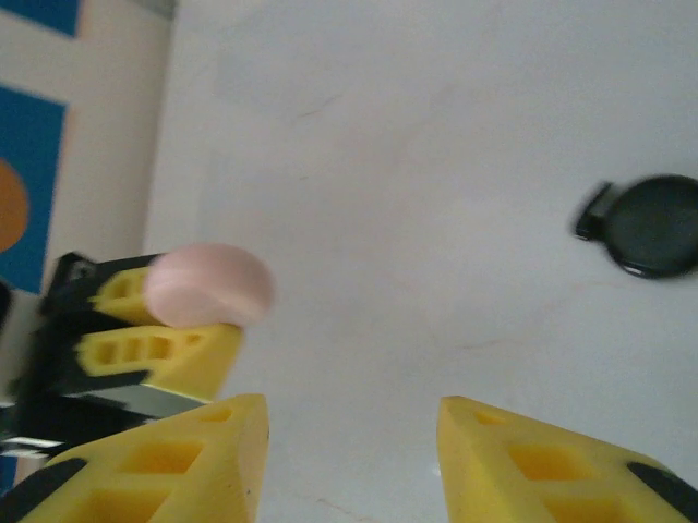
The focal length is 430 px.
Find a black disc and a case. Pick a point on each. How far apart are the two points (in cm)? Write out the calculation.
Black disc: at (654, 223), depth ≈ 19.2 cm
Case: at (207, 283), depth ≈ 15.3 cm
Offset across the image ≈ 19.1 cm
Depth offset = 19.2 − 15.3 = 3.9 cm
Straight-line distance = √(offset across the image² + depth offset²) = √(19.1² + 3.9²) = 19.5 cm
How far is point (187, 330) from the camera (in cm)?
16.8
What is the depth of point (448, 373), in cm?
28.0
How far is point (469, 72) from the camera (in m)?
0.294
